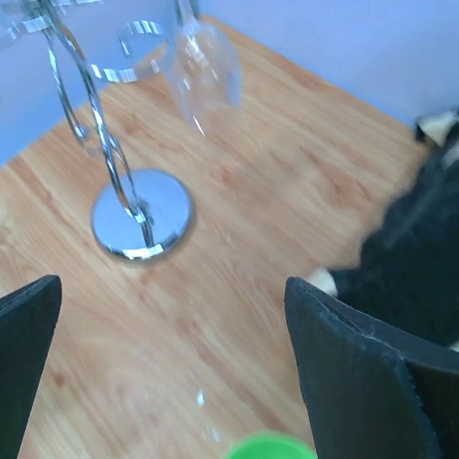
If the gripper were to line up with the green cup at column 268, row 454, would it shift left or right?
Right.
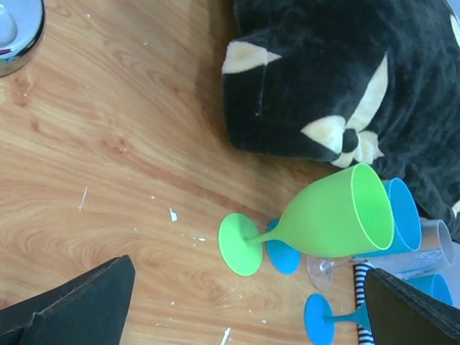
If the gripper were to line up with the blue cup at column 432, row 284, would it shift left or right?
Right.
